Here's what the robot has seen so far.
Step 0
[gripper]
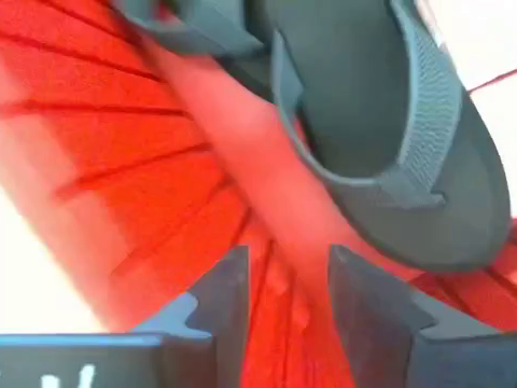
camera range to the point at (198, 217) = 18.0 centimeters
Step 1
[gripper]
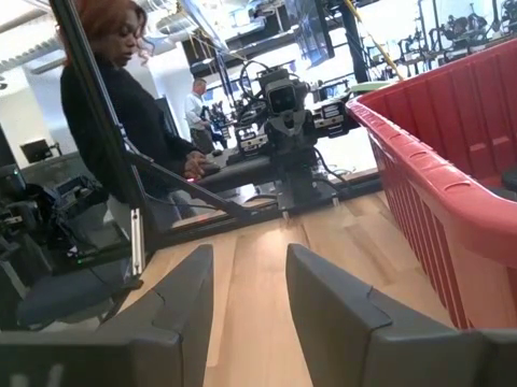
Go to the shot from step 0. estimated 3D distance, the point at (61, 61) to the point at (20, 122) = 4.9 centimeters
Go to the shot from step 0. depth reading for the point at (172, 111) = 22.7 centimeters
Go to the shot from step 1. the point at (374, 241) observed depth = 56.4 centimeters
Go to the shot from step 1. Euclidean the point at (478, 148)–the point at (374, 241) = 21.9 centimeters
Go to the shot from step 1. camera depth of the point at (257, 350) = 39.4 centimeters
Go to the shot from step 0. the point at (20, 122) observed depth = 11.8 centimeters
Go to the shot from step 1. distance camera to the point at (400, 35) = 445.8 centimeters
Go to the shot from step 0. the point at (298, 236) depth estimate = 26.1 centimeters
